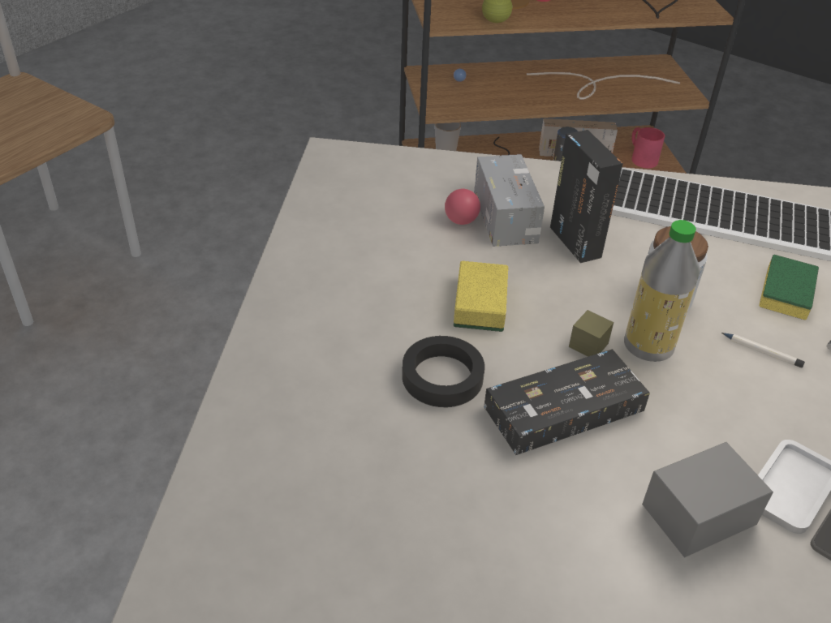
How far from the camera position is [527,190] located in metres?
1.368

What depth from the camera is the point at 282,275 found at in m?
1.306

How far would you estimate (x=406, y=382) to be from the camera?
1.134m

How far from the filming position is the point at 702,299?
4.260ft

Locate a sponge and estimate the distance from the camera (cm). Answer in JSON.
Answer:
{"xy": [481, 296], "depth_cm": 123.3}

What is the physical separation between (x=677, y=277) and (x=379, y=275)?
0.434 m

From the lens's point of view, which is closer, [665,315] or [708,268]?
[665,315]

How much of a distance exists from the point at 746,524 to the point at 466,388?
36.0 cm

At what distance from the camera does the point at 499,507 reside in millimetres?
1013

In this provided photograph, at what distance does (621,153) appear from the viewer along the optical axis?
2.347 m

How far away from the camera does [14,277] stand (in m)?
2.289

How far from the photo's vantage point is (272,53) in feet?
11.944

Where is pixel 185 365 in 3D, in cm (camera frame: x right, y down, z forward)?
(-60.0, 14.1, 230.9)

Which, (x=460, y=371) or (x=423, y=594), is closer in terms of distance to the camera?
(x=423, y=594)

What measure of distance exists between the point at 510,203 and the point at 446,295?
18.0cm

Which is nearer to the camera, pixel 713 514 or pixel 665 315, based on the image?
pixel 713 514

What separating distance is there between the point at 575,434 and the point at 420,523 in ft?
0.770

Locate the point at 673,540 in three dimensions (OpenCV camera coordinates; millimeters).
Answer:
(286, 255, 983)
